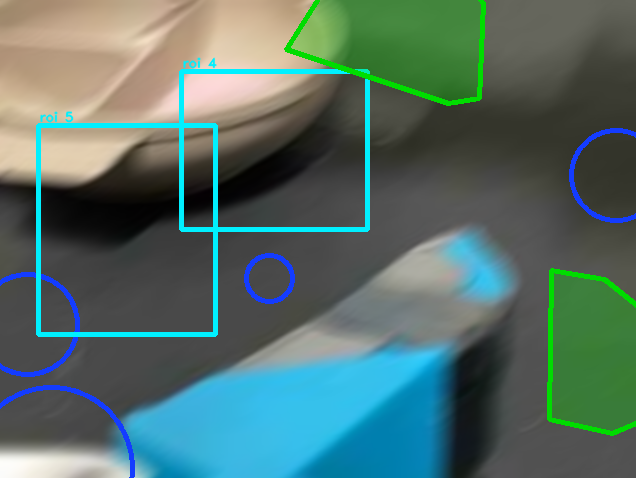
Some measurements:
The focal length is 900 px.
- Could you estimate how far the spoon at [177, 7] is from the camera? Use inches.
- Around 17.8 inches.
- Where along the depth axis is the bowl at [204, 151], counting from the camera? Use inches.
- Around 13.5 inches.
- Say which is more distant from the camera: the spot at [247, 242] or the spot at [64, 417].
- The spot at [247, 242].
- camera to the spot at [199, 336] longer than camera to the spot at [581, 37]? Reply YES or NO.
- NO.
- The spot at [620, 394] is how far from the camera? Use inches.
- Around 11.3 inches.
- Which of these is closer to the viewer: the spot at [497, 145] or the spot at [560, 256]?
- The spot at [560, 256].
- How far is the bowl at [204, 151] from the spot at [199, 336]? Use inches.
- Around 2.9 inches.
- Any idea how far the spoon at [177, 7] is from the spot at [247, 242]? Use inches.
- Around 6.4 inches.
